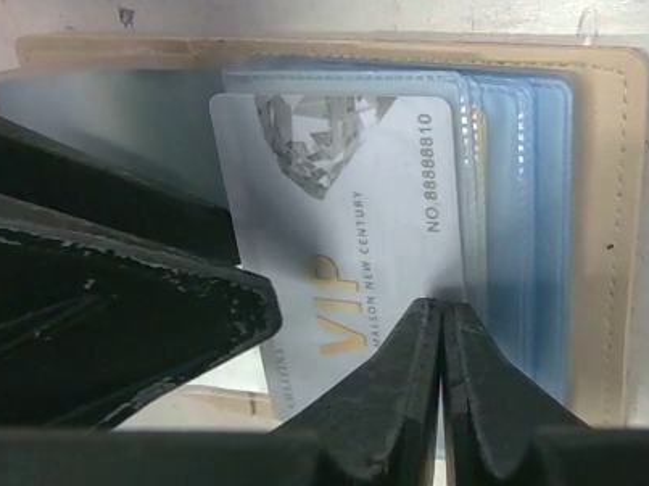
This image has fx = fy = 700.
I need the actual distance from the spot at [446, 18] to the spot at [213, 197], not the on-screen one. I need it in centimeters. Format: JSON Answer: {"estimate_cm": 7.2}
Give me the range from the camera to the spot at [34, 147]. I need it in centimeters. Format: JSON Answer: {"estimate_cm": 15.0}
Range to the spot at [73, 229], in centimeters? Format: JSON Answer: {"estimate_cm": 12.7}
